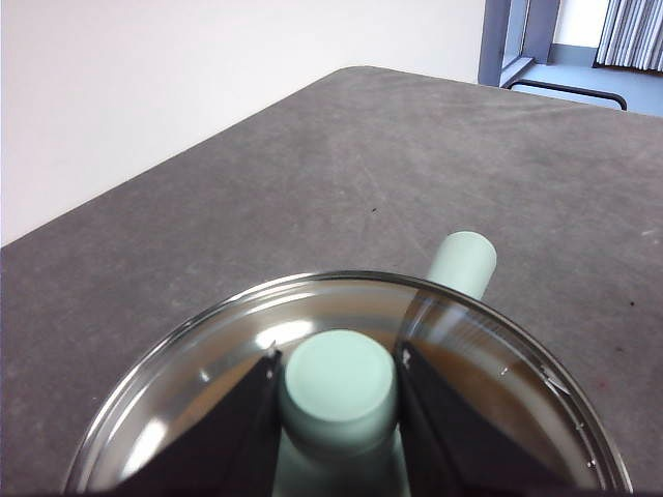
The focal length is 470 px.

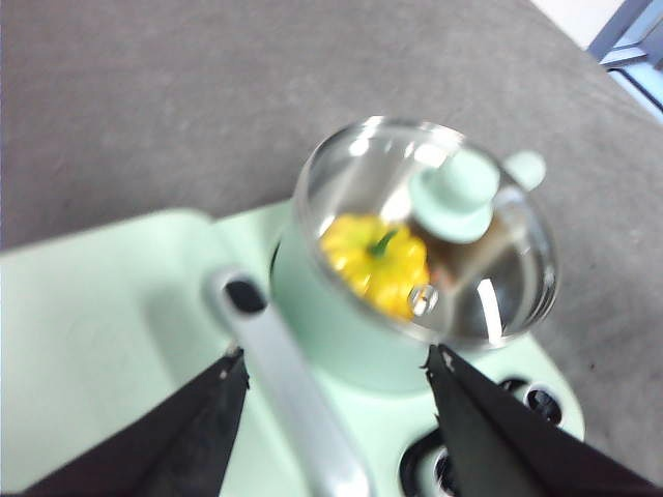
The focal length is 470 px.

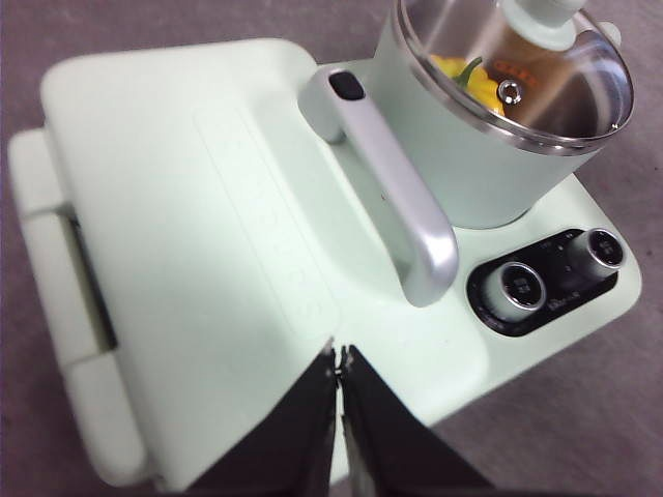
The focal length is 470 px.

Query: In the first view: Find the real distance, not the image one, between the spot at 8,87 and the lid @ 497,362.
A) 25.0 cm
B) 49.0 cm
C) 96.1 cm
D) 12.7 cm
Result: B) 49.0 cm
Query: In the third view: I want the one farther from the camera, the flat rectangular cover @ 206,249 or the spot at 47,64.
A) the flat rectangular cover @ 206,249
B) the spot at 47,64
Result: B) the spot at 47,64
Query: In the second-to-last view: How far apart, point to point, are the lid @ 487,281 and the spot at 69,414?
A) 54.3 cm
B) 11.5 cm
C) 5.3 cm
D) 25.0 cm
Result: D) 25.0 cm
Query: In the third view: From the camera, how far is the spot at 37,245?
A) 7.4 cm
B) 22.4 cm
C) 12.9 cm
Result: B) 22.4 cm
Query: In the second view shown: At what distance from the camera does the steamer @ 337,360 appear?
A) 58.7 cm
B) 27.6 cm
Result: B) 27.6 cm
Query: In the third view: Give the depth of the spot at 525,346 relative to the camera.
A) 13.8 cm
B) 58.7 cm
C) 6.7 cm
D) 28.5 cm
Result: D) 28.5 cm
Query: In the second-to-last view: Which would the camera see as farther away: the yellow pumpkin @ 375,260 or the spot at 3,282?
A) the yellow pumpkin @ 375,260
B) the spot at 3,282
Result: A) the yellow pumpkin @ 375,260
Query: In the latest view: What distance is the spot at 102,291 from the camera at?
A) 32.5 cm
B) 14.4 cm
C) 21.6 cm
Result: C) 21.6 cm
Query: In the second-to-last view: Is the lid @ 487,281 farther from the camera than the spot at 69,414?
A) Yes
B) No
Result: A) Yes
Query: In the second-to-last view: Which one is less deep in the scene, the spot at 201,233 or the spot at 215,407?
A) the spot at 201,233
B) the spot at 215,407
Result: B) the spot at 215,407
